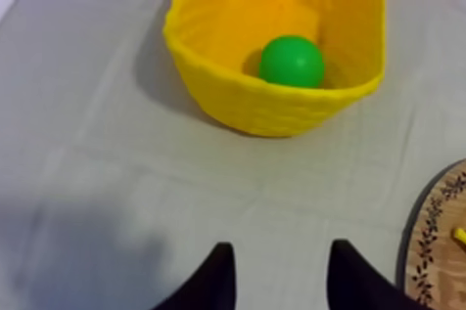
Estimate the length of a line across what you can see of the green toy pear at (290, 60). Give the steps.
Actual span ~ 6.4 cm
Edges: (261, 56), (324, 65)
Span in the image = sqrt((324 - 261)**2 + (65 - 56)**2) = 64 px
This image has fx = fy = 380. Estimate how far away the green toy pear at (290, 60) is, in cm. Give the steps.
Distance from the camera = focal length * actual span / span in the image = 380 * 6.4 / 64 = 38.0 cm
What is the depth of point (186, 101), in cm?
39.1
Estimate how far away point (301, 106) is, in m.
0.305
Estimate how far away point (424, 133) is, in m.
0.440
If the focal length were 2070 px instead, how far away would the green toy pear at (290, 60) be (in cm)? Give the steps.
Distance from the camera = focal length * actual span / span in the image = 2070 * 6.4 / 64 = 207.0 cm
